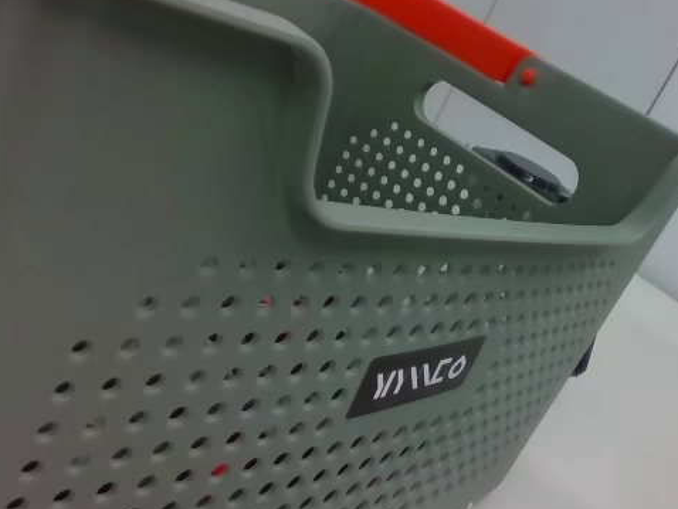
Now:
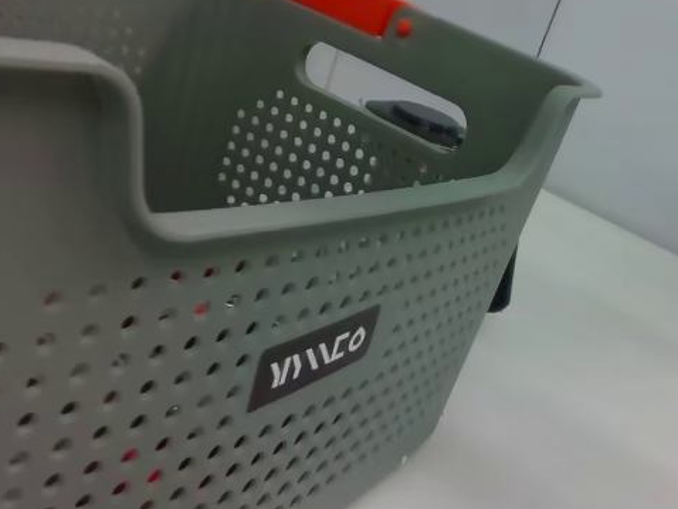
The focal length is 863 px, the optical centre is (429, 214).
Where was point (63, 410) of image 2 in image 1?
[189, 377]
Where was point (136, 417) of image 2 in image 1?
[250, 400]
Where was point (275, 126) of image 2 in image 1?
[385, 157]
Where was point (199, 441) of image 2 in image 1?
[298, 438]
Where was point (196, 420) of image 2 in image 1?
[300, 415]
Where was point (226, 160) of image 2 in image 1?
[331, 183]
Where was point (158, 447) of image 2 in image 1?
[261, 435]
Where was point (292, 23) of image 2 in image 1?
[418, 59]
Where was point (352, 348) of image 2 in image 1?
[451, 375]
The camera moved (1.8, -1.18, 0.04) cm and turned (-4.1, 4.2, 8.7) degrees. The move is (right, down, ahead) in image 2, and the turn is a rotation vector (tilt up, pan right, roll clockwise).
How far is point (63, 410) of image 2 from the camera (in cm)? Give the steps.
In image 1: (189, 377)
Lens distortion: small
Corrected for the turn = (189, 377) rotated by (4.1, -4.2, -8.7) degrees = (146, 356)
Shift in x = 146 - 63 = 83 px
Pixels from centre = 146 - 429 = -283 px
Depth = (focal length * move right - pixels from centre * move ahead) / shift = (863 * 1.8 - (-283) * 0.04) / 83 = (1553.4 - (-11.32)) / 83 = 1564.72 / 83 = 18.9 cm
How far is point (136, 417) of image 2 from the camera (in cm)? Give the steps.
In image 1: (250, 400)
Lens distortion: small
Corrected for the turn = (250, 400) rotated by (4.1, -4.2, -8.7) degrees = (212, 369)
Shift in x = 212 - 136 = 76 px
Pixels from centre = 212 - 429 = -217 px
Depth = (focal length * move right - pixels from centre * move ahead) / shift = (863 * 1.8 - (-217) * 0.04) / 76 = (1553.4 - (-8.68)) / 76 = 1562.08 / 76 = 20.6 cm
